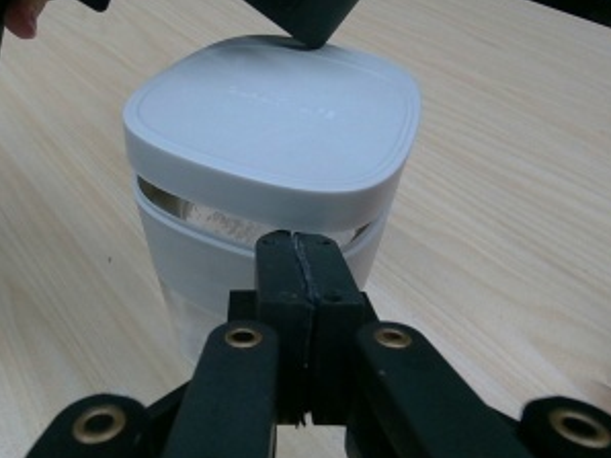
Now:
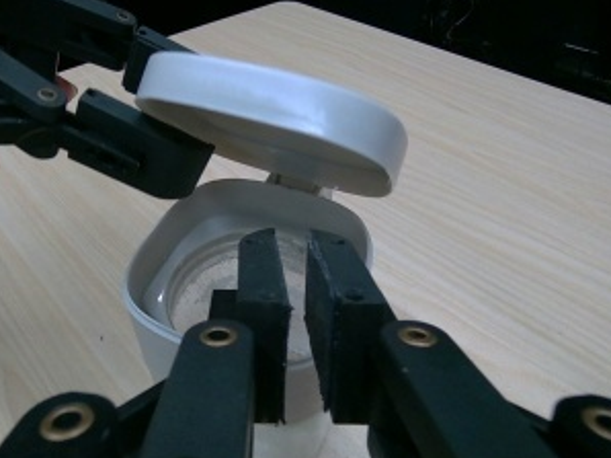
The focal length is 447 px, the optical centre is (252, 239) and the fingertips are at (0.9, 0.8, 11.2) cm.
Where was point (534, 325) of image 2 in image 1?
[558, 262]
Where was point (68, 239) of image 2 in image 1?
[74, 160]
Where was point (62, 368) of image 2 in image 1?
[69, 287]
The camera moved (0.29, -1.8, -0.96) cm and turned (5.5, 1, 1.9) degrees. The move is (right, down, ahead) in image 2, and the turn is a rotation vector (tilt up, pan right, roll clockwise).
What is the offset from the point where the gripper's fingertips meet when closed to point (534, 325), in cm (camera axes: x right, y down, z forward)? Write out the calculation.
Same point in image 1: (558, 262)
Lens distortion: small
Corrected for the turn = (558, 262) rotated by (-5.5, -1, -1.9) degrees = (550, 295)
Shift in y = 295 - 325 = -30 px
Pixels from centre = 295 - 239 = 56 px
Depth = (focal length * move down - pixels from centre * move ahead) / shift = (447 * (-1.8) - 56 * (-0.96)) / (-30) = (-804.6 - (-53.76)) / (-30) = -750.84 / (-30) = 25.0 cm
Right of the camera ~ 15.9 cm
Down from the camera ~ 4.9 cm
Offset = (right, down, depth) - fingertips = (15.9, 4.9, 25.0) - (0.9, 0.8, 11.2) = (15.0, 4.1, 13.8) cm
Between the fingers? no
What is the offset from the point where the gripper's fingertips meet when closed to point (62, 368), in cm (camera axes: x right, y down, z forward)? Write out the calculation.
Same point in image 1: (69, 287)
Lens distortion: small
Corrected for the turn = (69, 287) rotated by (-5.5, -1, -1.9) degrees = (59, 338)
Shift in y = 338 - 368 = -30 px
Pixels from centre = 338 - 239 = 99 px
Depth = (focal length * move down - pixels from centre * move ahead) / shift = (447 * (-1.8) - 99 * (-0.96)) / (-30) = (-804.6 - (-95.04)) / (-30) = -709.56 / (-30) = 23.7 cm
Right of the camera = (x - centre x) * depth / focal length = (62 - 252) * 23.7 / 447 = -10.1 cm
Down from the camera = (y - centre y) * depth / focal length = (368 - 239) * 23.7 / 447 = 6.8 cm
Offset = (right, down, depth) - fingertips = (-10.1, 6.8, 23.7) - (0.9, 0.8, 11.2) = (-11.0, 6.0, 12.5) cm
Between the fingers? no
